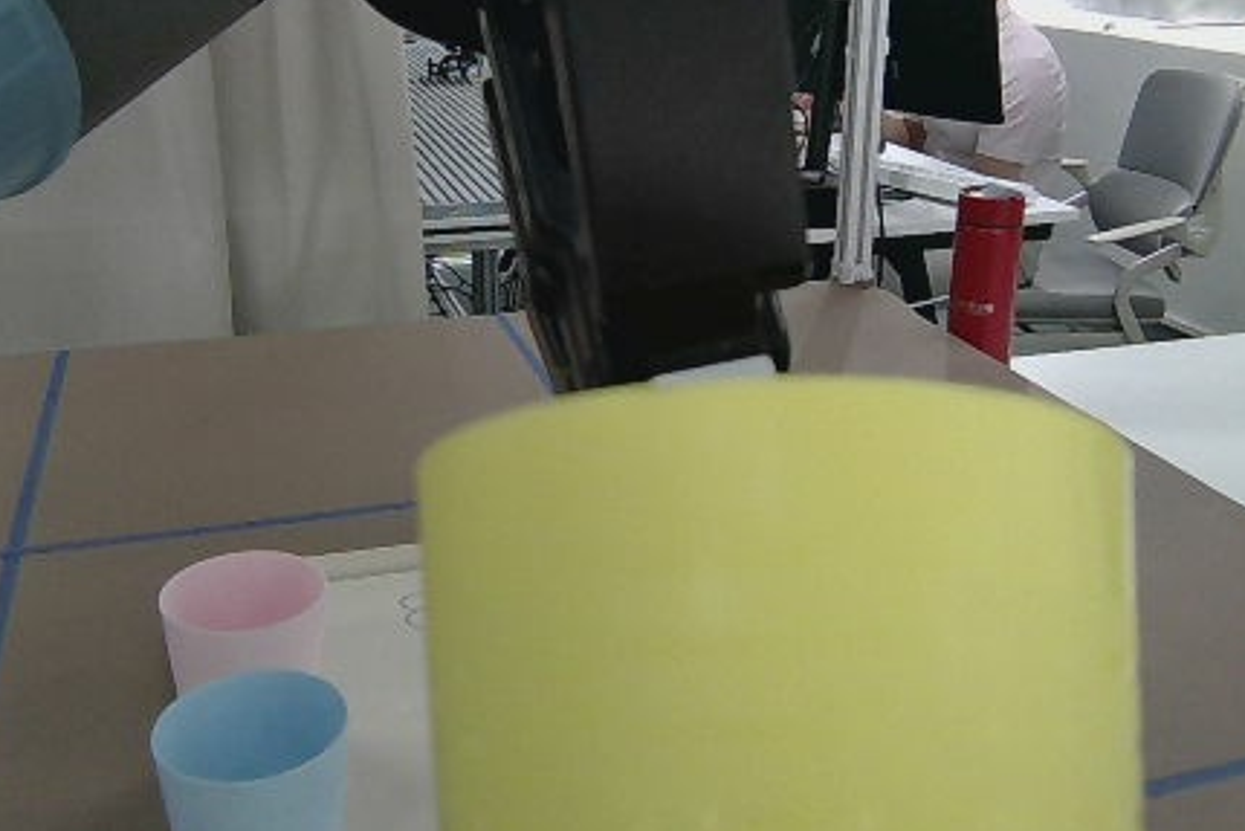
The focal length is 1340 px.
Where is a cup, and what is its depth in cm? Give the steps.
Pixel: (250, 751)
Edges: (166, 800), (343, 800)
Size in pixels = 343 - 166 = 177 px
Actual size ≈ 6.7 cm
Depth = focal length × actual size / size in pixels = 1340 × 6.7 / 177 = 50.7 cm
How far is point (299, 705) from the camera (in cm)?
56.1
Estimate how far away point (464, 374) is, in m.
1.16
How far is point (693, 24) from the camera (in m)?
0.18
